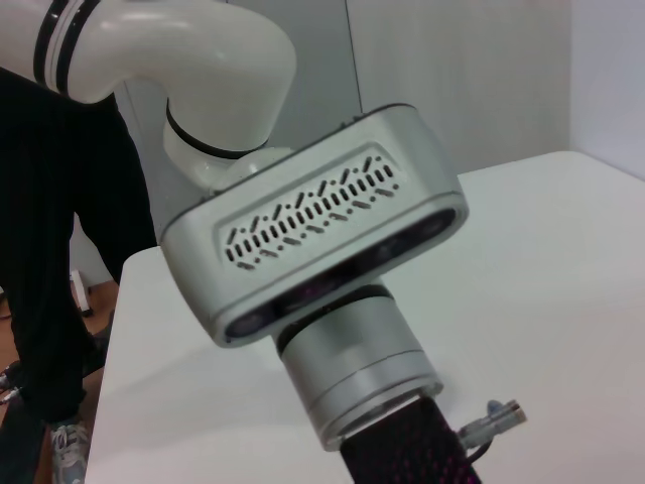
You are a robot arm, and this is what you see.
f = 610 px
Q1. Depth check: is the spot at pixel (11, 424) in front of the spot at pixel (134, 400) from the camera's point of view?
A1. No

Q2. Looking at this photo, what's the depth of the spot at pixel (527, 46)? [inches]
A2. 40.4

Q3. I need the depth offset of the spot at pixel (453, 77) relative to the spot at pixel (146, 405), please. [inches]
A3. 35.0

Q4. Which is farther out, the spot at pixel (543, 102) or the spot at pixel (63, 460)?
A4. spot at pixel (63, 460)

